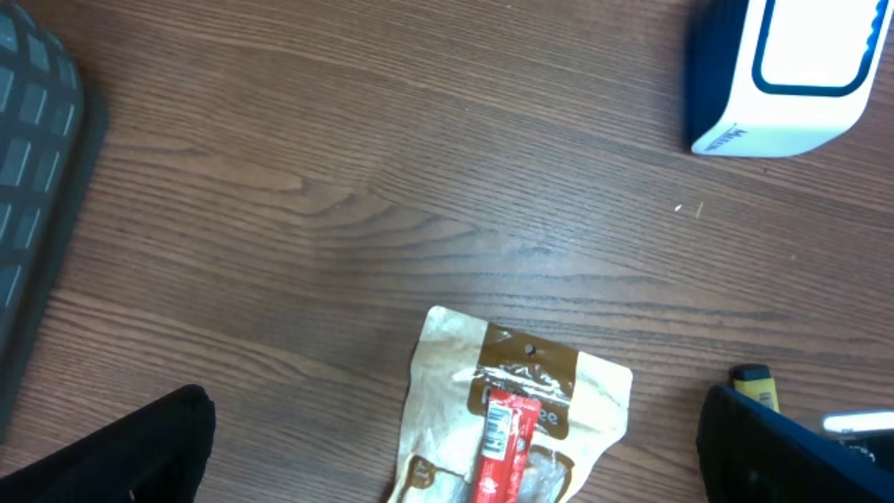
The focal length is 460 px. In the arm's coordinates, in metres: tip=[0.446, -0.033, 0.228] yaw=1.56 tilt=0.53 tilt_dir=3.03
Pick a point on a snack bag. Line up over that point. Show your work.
Snack bag: at (485, 368)
Going straight down, the gripper lands at: (429, 322)
Gap right in the picture ≈ 0.038 m
Gap up in the picture ≈ -0.030 m
Picture right, in the arm's axes = (cos(yaw), sin(yaw)) = (cos(1.56), sin(1.56)) = (0.011, 1.000)
Picture up, in the arm's axes = (-sin(yaw), cos(yaw)) = (-1.000, 0.011)
Move = gap right × picture right + gap up × picture up = 0.038 × (0.011, 1.000) + (-0.030) × (-1.000, 0.011) = (0.030, 0.038) m
New position = tip + move = (0.446, -0.033) + (0.030, 0.038) = (0.476, 0.005) m
Distance to move = √(0.030² + 0.038²) = 0.048 m
Lined up before moving (within 0.02 m)? 0.048 ≥ 0.02, so no
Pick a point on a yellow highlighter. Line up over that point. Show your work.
Yellow highlighter: at (752, 377)
Going straight down, the gripper lands at: (429, 322)
Gap right in the picture ≈ 0.234 m
Gap up in the picture ≈ -0.038 m
Picture right, in the arm's axes = (cos(yaw), sin(yaw)) = (cos(1.56), sin(1.56)) = (0.011, 1.000)
Picture up, in the arm's axes = (-sin(yaw), cos(yaw)) = (-1.000, 0.011)
Move = gap right × picture right + gap up × picture up = 0.234 × (0.011, 1.000) + (-0.038) × (-1.000, 0.011) = (0.041, 0.234) m
New position = tip + move = (0.446, -0.033) + (0.041, 0.234) = (0.487, 0.201) m
Distance to move = √(0.041² + 0.234²) = 0.238 m
Lined up before moving (within 0.02 m)? 0.238 ≥ 0.02, so no
